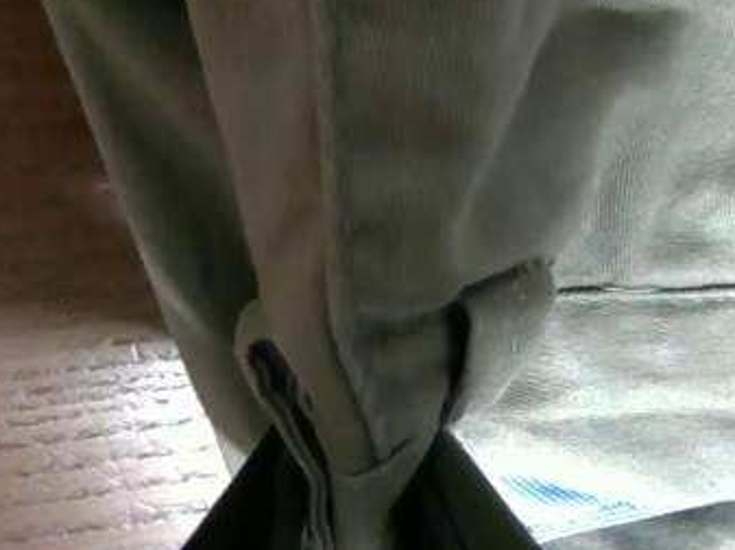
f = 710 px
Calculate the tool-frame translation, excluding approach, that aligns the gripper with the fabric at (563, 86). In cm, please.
2.7 centimetres to the right / 4.6 centimetres up

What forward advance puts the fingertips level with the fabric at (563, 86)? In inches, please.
0.7 inches

